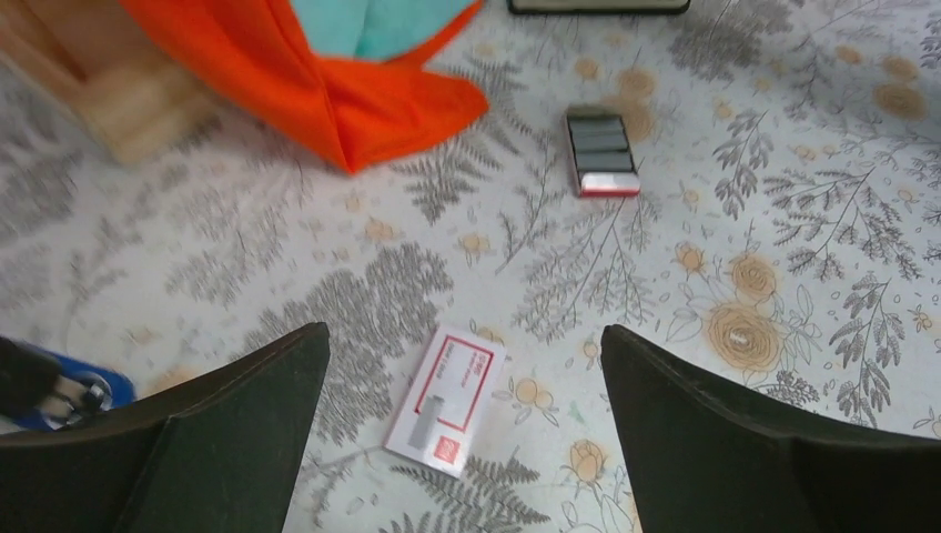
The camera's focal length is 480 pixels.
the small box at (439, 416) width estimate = 0.04 m
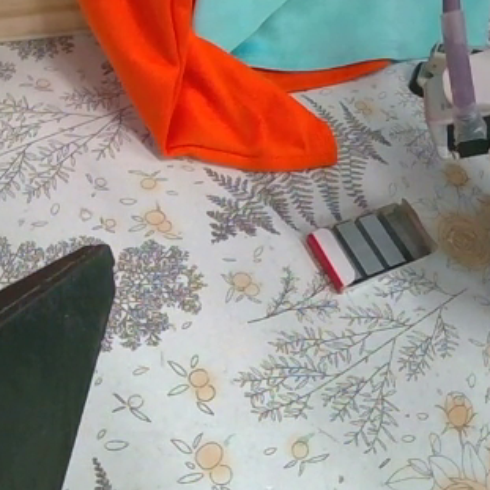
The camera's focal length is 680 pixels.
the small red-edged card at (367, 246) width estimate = 0.04 m
